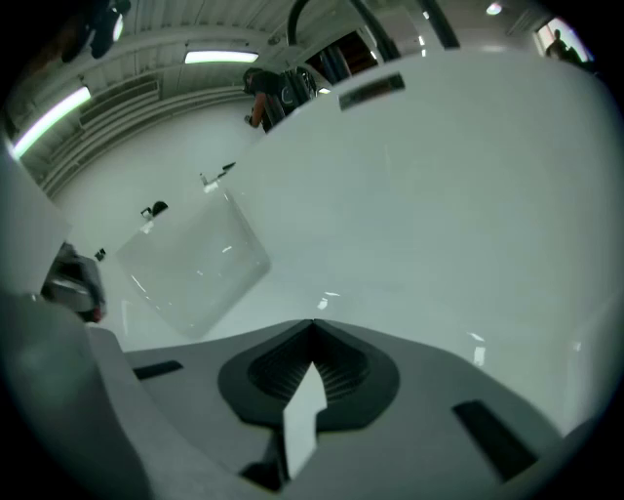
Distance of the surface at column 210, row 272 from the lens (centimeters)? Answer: 53.2 centimeters
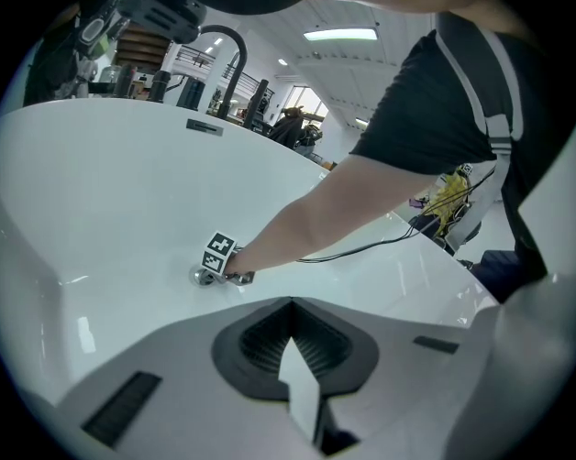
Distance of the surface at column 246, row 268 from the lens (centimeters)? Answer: 37.1 centimeters
